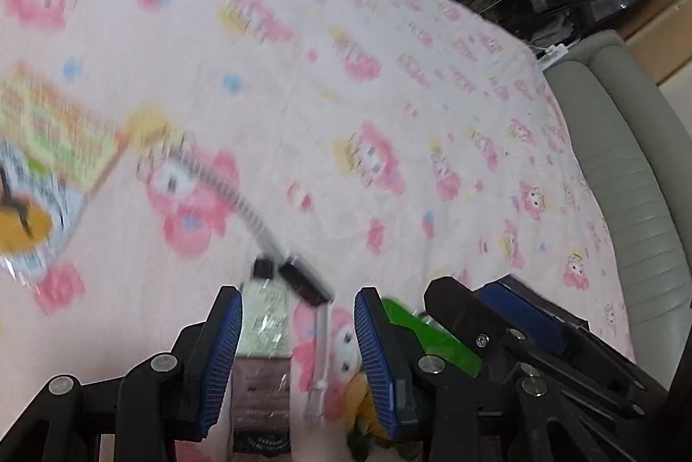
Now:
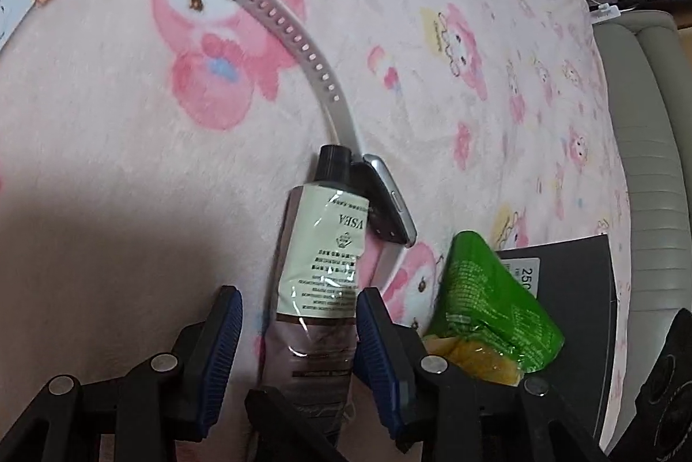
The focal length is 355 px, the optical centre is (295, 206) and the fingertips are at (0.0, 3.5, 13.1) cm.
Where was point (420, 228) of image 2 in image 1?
[339, 298]
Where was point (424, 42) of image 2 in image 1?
[336, 167]
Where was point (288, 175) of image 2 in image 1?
[237, 276]
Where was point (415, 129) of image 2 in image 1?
[329, 233]
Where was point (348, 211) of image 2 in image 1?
[270, 294]
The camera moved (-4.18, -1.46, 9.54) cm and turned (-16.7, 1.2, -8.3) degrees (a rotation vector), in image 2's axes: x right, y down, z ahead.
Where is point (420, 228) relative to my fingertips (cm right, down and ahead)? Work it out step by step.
Match in image 1: (339, 298)
Lens distortion: small
Without the rotation = (339, 298) rotated by (16.7, -1.2, 8.3) degrees = (324, 197)
Disparity in x = 324 - 420 = -96 px
Pixels from centre = 324 - 295 = 29 px
Depth = (focal length * move right - pixels from centre * move ahead) / disparity = (355 * (-4.18) - 29 * 9.54) / (-96) = (-1483.9 - 276.66) / (-96) = -1760.56 / (-96) = 18.3 cm
Right of the camera ~ 6.7 cm
Down from the camera ~ 1.2 cm
From the fingertips = (right, down, depth) - fingertips = (6.7, 1.2, 18.3) - (0.0, 3.5, 13.1) = (6.7, -2.3, 5.2) cm
Between the fingers? no
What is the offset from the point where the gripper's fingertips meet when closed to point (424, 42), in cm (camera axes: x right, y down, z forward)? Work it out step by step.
Match in image 1: (336, 167)
Lens distortion: too large to triangulate
Depth ~ 20.2 cm
Right of the camera ~ 8.4 cm
Down from the camera ~ -10.6 cm
From the fingertips = (right, down, depth) - fingertips = (8.4, -10.6, 20.2) - (0.0, 3.5, 13.1) = (8.4, -14.1, 7.1) cm
Between the fingers? no
